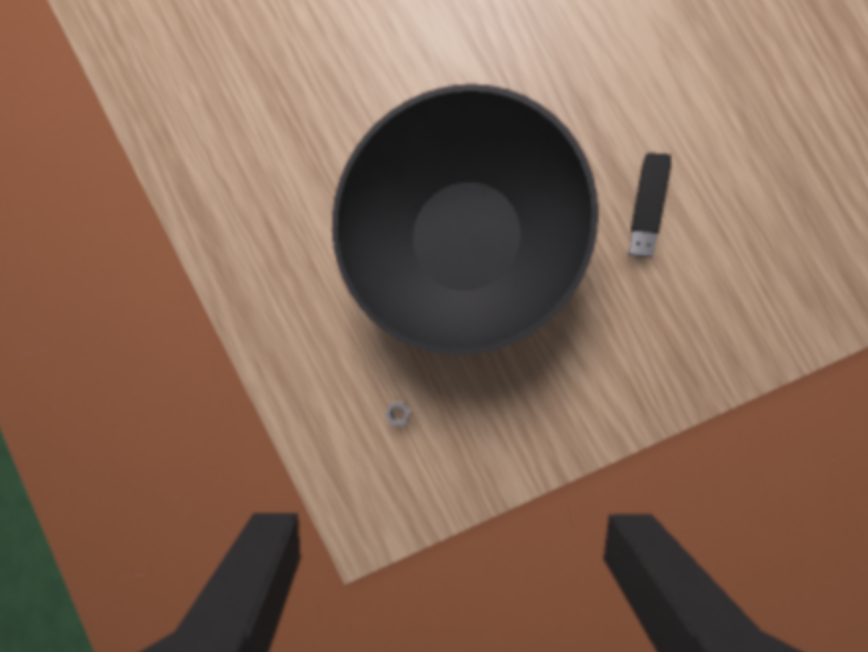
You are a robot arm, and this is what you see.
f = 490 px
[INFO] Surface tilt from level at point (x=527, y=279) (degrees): 38 deg
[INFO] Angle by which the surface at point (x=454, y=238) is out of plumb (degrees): 90 deg
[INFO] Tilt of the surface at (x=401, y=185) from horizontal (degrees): 39 deg
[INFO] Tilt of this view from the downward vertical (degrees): 9 deg
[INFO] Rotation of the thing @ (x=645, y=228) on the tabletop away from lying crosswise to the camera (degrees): 81 deg
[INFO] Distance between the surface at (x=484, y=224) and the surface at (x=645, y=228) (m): 0.08 meters
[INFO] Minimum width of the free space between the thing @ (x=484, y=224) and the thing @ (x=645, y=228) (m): 0.04 meters
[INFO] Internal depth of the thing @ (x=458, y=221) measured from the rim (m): 0.04 meters
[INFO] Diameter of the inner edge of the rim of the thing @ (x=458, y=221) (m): 0.12 meters
